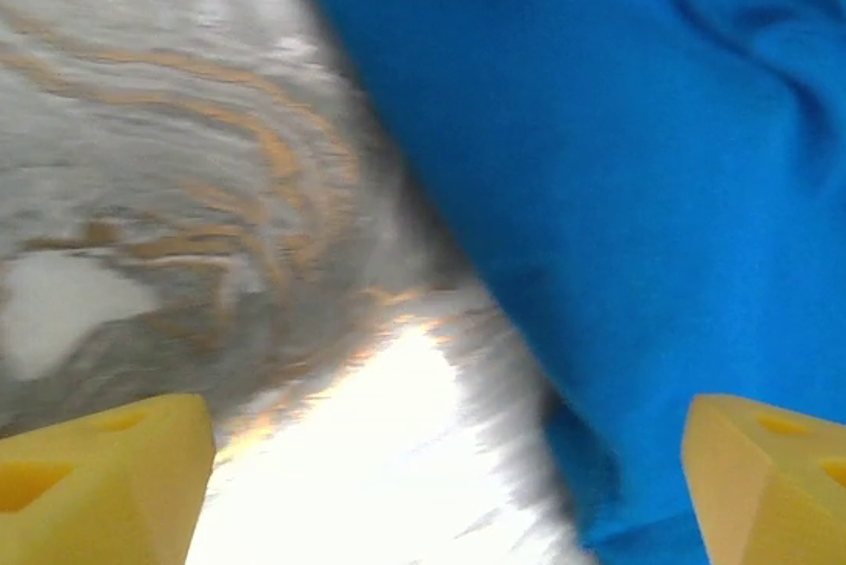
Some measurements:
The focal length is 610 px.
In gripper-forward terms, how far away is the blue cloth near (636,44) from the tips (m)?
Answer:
0.058
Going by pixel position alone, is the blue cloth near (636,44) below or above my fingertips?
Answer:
above
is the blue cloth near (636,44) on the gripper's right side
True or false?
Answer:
true
